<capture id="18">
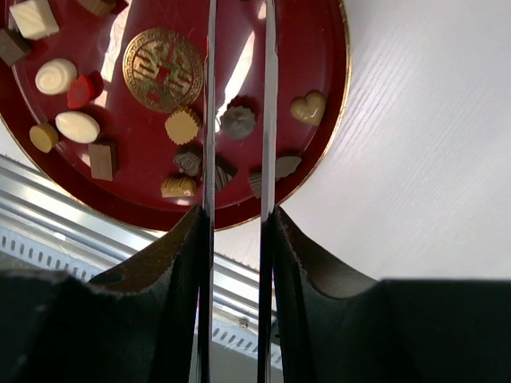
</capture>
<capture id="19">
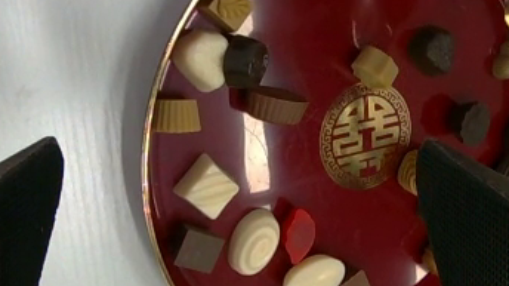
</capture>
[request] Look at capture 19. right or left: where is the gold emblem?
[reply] right
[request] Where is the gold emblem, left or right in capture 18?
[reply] left
